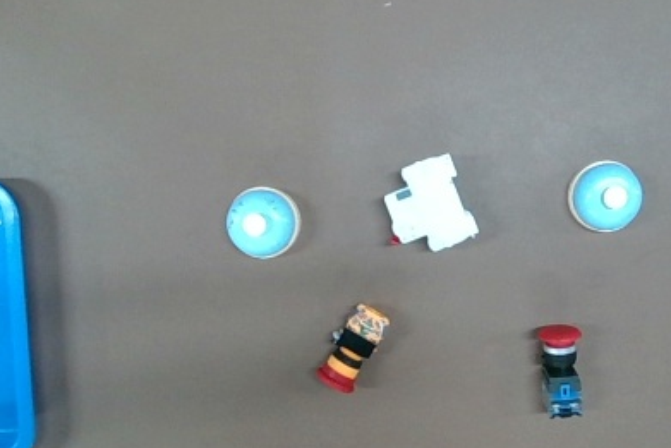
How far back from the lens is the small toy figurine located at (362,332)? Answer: About 58.9 centimetres
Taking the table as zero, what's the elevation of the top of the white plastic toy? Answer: About 3.3 centimetres
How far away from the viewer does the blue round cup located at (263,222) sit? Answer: About 56.7 centimetres
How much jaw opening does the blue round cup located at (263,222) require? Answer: About 6.1 centimetres
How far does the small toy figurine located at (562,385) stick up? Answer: About 3.8 centimetres
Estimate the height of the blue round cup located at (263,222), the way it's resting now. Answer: About 4.1 centimetres
